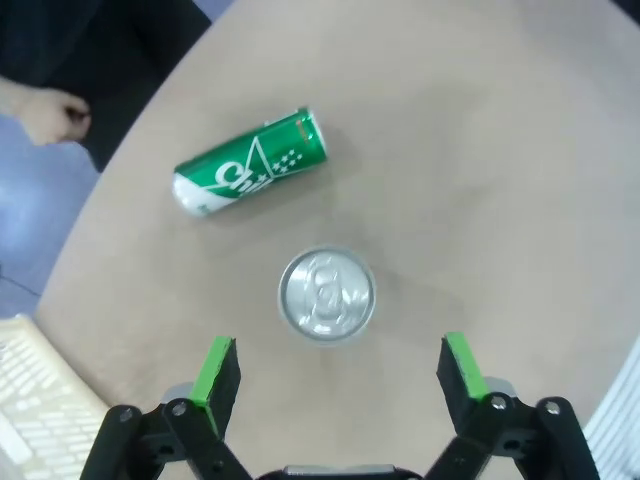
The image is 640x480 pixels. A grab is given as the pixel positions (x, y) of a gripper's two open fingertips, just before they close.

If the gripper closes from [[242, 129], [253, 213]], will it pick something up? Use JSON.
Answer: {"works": true}

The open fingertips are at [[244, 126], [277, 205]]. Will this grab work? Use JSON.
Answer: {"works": true}

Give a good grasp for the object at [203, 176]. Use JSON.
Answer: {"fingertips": [[243, 123], [271, 211]]}

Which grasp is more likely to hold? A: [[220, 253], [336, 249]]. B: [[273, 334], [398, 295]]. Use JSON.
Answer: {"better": "B", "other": "finger_hits_object"}

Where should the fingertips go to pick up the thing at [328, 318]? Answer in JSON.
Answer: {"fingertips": [[284, 252], [373, 333]]}

